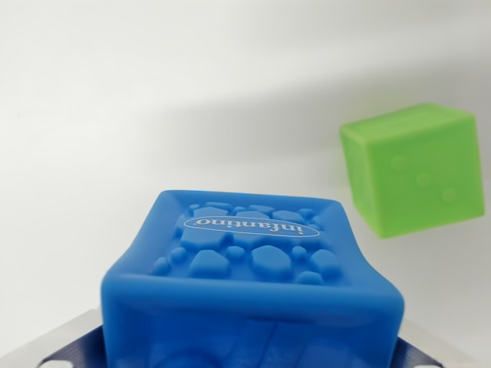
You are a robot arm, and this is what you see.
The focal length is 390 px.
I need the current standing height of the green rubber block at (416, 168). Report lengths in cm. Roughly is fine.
5 cm.
